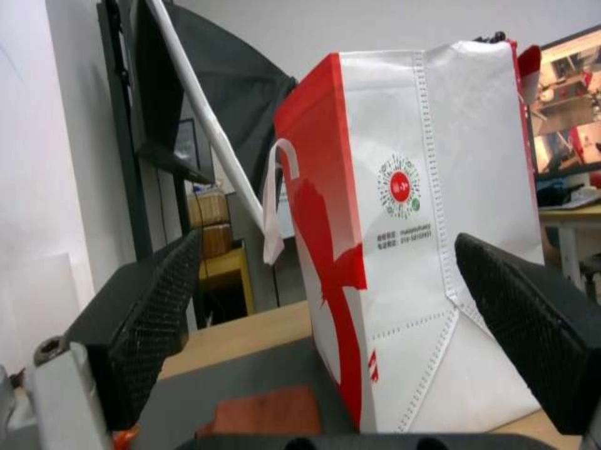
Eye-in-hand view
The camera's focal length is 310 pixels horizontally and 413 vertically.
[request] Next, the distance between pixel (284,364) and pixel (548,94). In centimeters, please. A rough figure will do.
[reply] It comes to 119 cm.
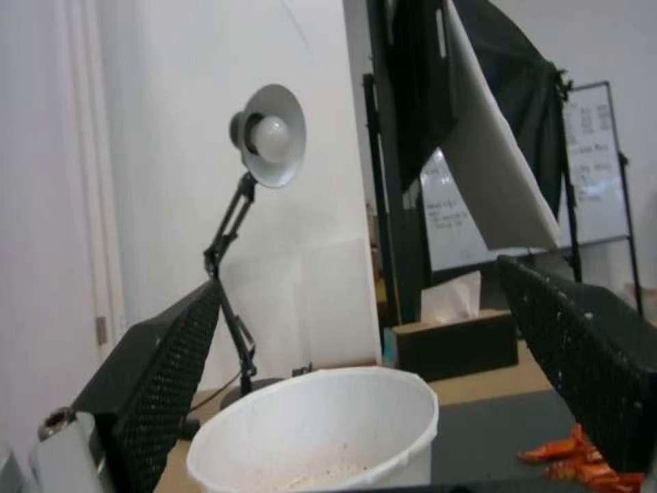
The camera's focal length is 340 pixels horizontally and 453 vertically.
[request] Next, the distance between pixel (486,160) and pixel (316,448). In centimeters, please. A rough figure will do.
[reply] It comes to 86 cm.
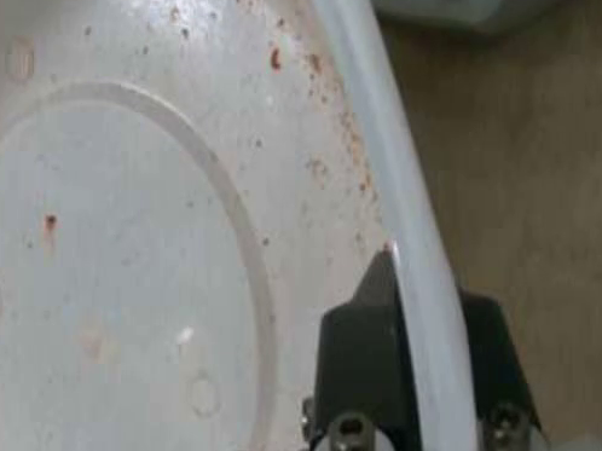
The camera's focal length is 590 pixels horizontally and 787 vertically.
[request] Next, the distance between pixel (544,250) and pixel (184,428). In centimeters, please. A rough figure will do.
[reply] It comes to 64 cm.
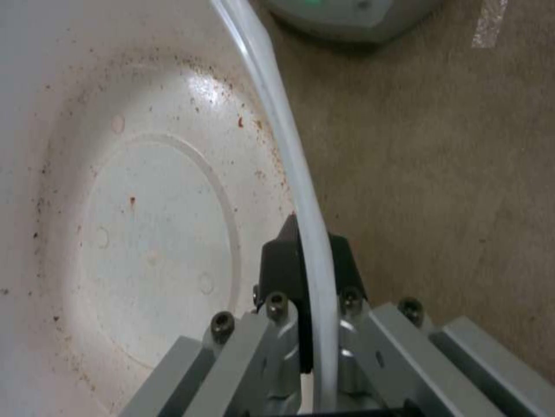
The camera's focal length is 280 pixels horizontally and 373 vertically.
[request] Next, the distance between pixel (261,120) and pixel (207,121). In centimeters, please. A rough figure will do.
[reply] It comes to 3 cm.
